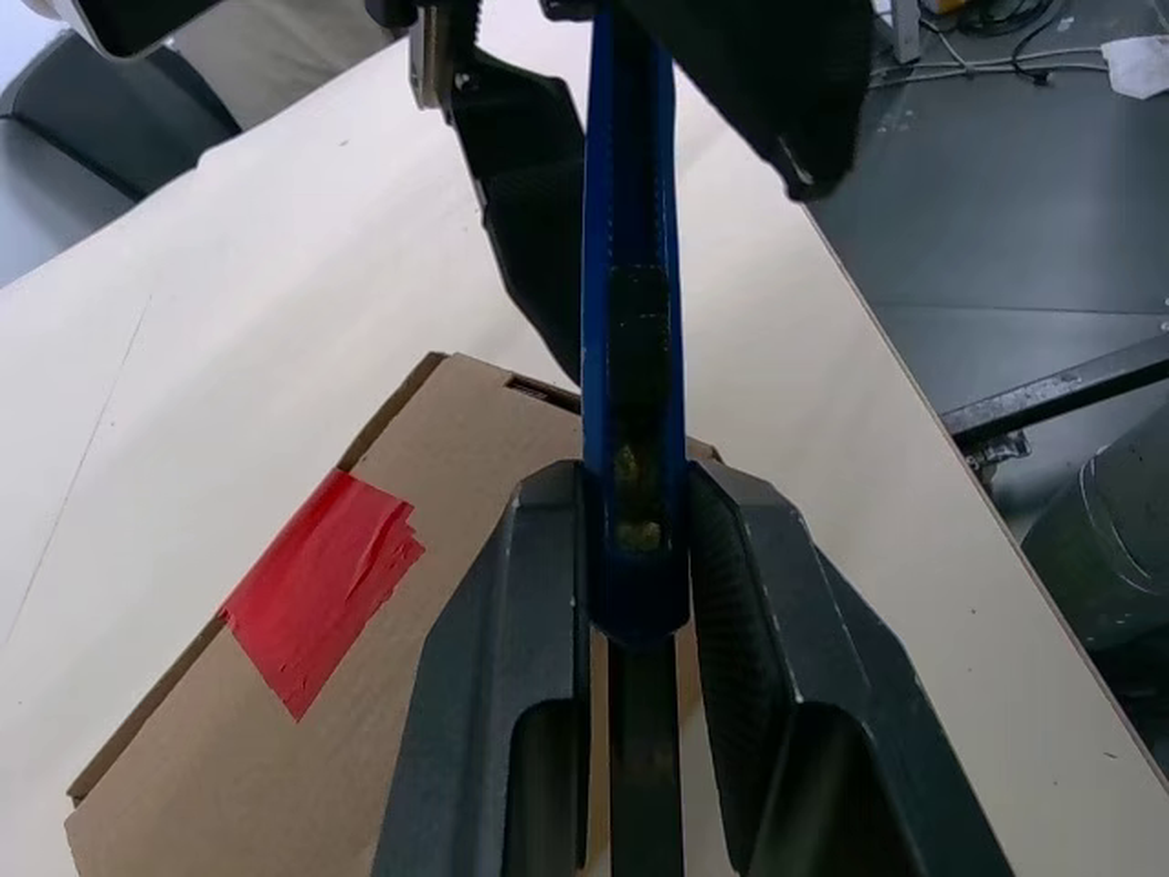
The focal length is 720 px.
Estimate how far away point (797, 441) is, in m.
0.230
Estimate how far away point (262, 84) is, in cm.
86.5
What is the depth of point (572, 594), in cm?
6.7
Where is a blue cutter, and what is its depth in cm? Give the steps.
Location: (625, 274)
Edges: (581, 323), (680, 320)
Span in pixels = √((680 − 581)² + (323 − 320)²) = 99 px
Real span ≈ 1.4 cm
Depth = focal length × real span ÷ span in pixels = 720 × 1.4 ÷ 99 = 10.2 cm
